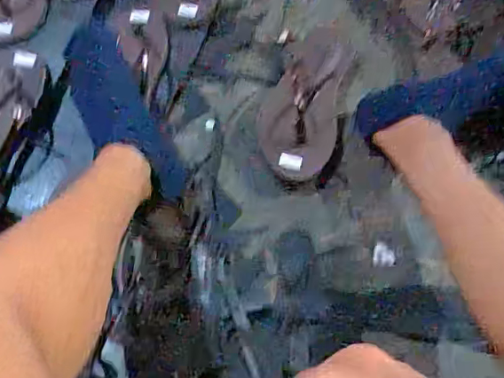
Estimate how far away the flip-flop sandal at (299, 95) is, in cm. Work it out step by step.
Endpoints: (321, 26), (289, 182)
Real size ≈ 19.2 cm
Size in the image = sqrt((321 - 289)^2 + (182 - 26)^2) = 159 px
Focal length ≈ 530 px
Depth = focal length * real size / size in the image = 530 * 19.2 / 159 = 64.0 cm
